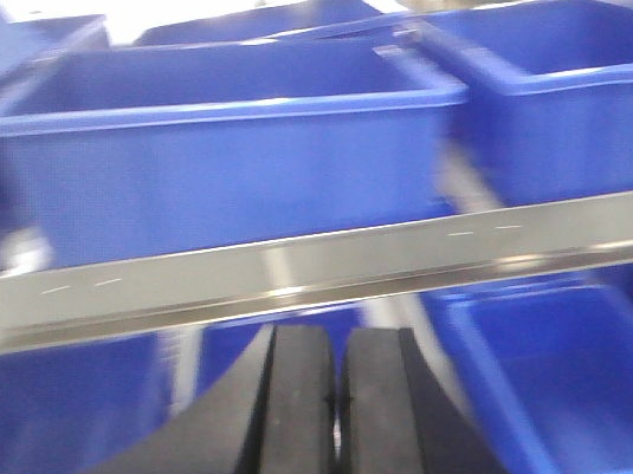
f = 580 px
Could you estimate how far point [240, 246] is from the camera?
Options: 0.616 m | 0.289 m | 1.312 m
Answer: 0.616 m
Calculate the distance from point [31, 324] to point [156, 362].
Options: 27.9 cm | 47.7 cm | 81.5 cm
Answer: 47.7 cm
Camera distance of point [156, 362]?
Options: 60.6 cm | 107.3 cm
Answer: 107.3 cm
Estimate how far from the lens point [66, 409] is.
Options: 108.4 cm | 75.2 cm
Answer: 108.4 cm
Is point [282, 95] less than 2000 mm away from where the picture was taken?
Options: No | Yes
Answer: Yes
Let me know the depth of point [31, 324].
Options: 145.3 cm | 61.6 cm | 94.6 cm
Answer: 61.6 cm
